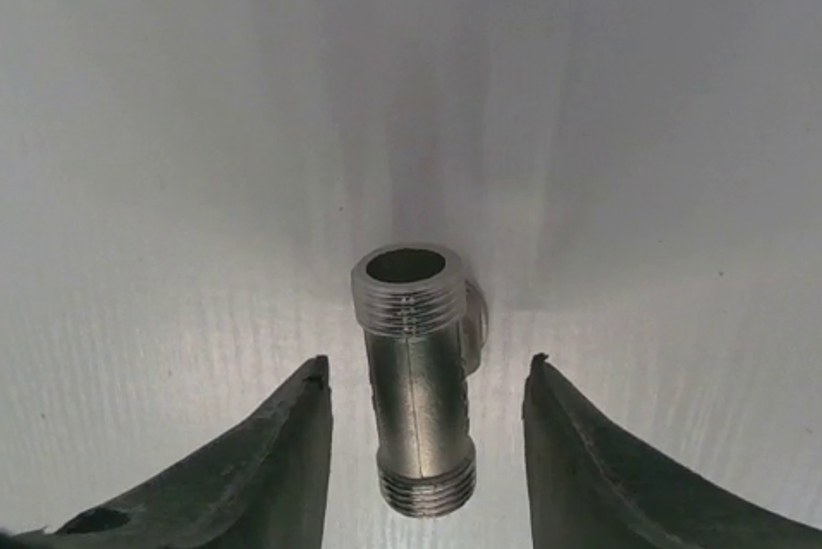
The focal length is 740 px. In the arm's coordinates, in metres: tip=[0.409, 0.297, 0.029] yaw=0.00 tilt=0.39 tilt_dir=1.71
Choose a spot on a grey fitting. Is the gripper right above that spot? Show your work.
Grey fitting: pixel (413, 291)
Spot straight below the gripper: (430, 372)
Offset right in the picture ≈ -0.002 m
Offset up in the picture ≈ 0.027 m
Picture right, in the arm's axes = (cos(yaw), sin(yaw)) = (cos(0.00), sin(0.00)) = (1.000, 0.000)
Picture up, in the arm's axes = (-sin(yaw), cos(yaw)) = (0.000, 1.000)
Move = offset right × picture right + offset up × picture up = -0.002 × (1.000, 0.000) + 0.027 × (0.000, 1.000) = (-0.002, 0.027) m
Goal = tip + move = (0.409, 0.297) + (-0.002, 0.027) = (0.407, 0.324) m
Length of the move = √((-0.002)² + 0.027²) = 0.027 m
Lined up (within 0.02 m)? 0.027 ≥ 0.02, so no
